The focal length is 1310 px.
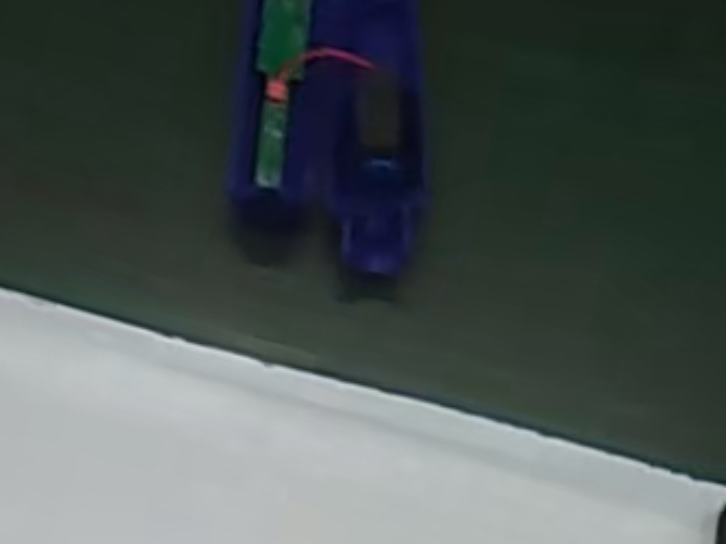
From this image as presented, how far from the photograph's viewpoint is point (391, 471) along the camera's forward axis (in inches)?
17.73

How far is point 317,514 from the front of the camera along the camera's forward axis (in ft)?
1.45

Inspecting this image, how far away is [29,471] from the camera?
0.45 m

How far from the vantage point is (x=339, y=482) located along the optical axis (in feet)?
1.47

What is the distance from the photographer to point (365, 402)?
46.5cm

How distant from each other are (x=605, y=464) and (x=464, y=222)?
0.17 m

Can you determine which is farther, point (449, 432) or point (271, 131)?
point (271, 131)

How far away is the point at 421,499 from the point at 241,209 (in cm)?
13.8

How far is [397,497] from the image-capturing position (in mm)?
445

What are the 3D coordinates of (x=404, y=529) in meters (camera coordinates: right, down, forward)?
(0.014, 0.088, 0.440)

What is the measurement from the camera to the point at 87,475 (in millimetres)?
445

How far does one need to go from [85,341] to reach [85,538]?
0.237 feet

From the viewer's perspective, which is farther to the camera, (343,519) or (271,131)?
(271,131)

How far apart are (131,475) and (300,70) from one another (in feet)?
0.64

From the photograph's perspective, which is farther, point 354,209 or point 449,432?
point 354,209

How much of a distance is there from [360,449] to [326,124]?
0.491ft

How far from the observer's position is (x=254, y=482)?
44.7 cm

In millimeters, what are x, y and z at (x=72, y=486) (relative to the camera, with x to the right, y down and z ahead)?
(-101, 74, 445)

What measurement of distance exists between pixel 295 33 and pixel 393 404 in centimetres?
18.7

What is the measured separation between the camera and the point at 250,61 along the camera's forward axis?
1.822 ft

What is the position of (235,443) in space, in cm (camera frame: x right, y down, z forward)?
(-4.5, 6.0, 45.3)
